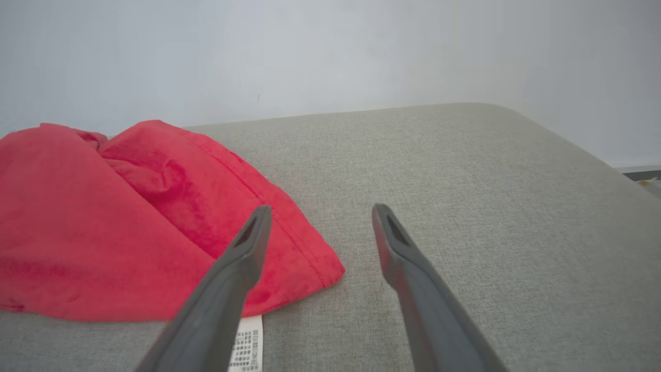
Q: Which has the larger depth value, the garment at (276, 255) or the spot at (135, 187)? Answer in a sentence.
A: Of the garment at (276, 255) and the spot at (135, 187), the one farther from the camera is the spot at (135, 187).
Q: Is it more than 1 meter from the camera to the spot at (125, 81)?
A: No.
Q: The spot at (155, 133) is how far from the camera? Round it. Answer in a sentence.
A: The distance from the camera to the spot at (155, 133) is 0.27 meters.
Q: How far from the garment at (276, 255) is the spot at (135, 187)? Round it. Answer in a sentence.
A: distance from the spot at (135, 187) to the garment at (276, 255) is roughly 0.15 meters
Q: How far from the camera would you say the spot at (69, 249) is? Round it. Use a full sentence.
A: The distance between the camera and the spot at (69, 249) comes out to 0.18 meters.
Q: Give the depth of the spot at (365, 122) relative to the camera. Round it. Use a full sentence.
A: The distance between the camera and the spot at (365, 122) comes out to 0.37 meters.
